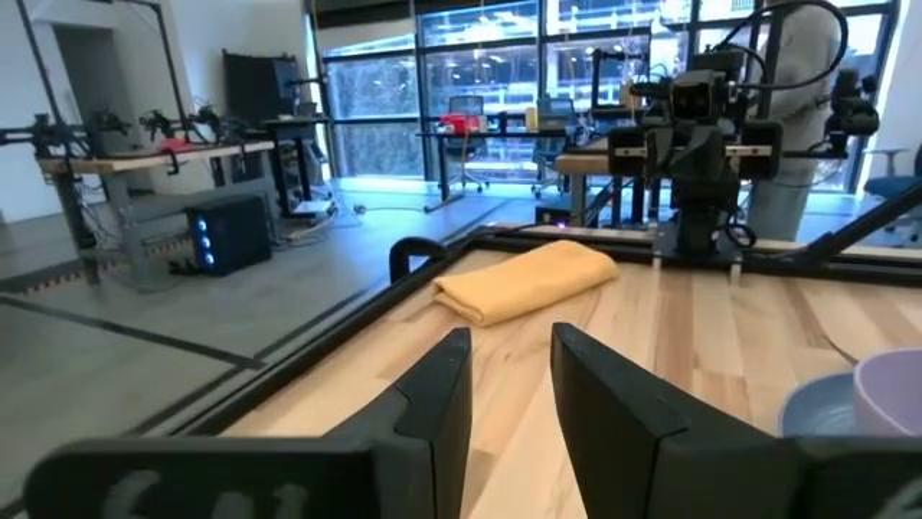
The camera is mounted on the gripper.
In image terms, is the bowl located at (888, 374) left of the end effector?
No
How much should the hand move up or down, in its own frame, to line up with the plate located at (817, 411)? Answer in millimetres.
168 millimetres down
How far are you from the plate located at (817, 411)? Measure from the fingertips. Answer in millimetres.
362 millimetres
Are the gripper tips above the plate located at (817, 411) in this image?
Yes
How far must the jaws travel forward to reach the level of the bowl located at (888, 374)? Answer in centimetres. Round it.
17 centimetres
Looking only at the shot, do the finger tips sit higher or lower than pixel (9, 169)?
Lower
